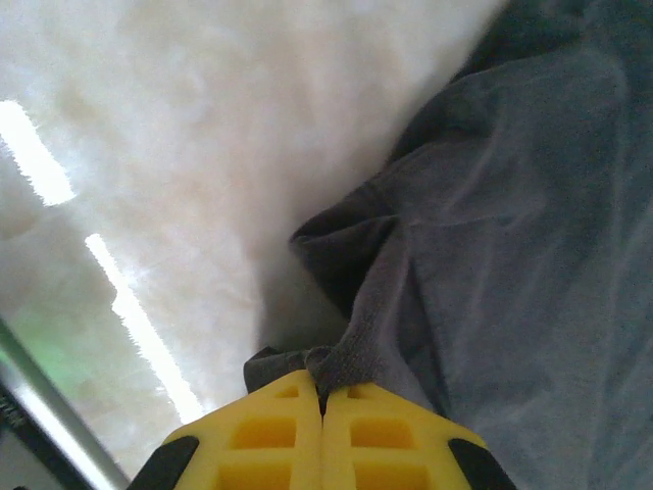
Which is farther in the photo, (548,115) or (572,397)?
(572,397)

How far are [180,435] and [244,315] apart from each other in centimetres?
12.0

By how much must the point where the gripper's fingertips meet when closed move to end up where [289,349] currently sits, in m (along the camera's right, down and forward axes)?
(-0.016, 0.015, 0.104)

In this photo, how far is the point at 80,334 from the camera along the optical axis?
0.546 ft

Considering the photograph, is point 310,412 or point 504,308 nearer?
point 310,412

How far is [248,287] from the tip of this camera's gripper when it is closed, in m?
0.094

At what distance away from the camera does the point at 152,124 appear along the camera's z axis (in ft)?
0.483

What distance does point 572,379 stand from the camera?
24.7 centimetres

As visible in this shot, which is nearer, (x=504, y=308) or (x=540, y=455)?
(x=504, y=308)

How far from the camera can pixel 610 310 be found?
0.239 meters

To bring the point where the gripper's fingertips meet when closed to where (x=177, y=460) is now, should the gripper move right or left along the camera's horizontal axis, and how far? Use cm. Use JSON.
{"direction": "left", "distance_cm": 2.1}

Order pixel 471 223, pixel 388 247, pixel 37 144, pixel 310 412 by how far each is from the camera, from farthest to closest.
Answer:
pixel 471 223 > pixel 388 247 > pixel 37 144 > pixel 310 412

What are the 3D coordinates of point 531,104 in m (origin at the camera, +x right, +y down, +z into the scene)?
(0.100, -0.068, 0.188)

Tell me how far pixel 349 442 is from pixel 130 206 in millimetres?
129

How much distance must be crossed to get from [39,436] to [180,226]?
11.7 cm

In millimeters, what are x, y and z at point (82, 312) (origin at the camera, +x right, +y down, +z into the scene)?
(-98, 27, 164)

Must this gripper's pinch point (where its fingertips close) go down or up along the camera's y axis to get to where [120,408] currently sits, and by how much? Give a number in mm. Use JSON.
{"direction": "down", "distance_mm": 40}

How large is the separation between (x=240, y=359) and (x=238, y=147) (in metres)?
0.099

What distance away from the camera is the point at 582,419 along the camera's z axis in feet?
0.846

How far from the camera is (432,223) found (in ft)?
0.621

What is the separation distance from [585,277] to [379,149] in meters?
0.150

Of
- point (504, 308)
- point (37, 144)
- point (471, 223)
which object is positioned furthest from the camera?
point (504, 308)

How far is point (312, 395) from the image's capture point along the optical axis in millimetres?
79

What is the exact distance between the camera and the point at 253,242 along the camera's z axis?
17.4 centimetres

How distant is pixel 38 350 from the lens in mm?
164

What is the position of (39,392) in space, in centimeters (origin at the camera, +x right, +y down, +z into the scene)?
(-12.0, 6.2, 17.0)

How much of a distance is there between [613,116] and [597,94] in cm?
1.7
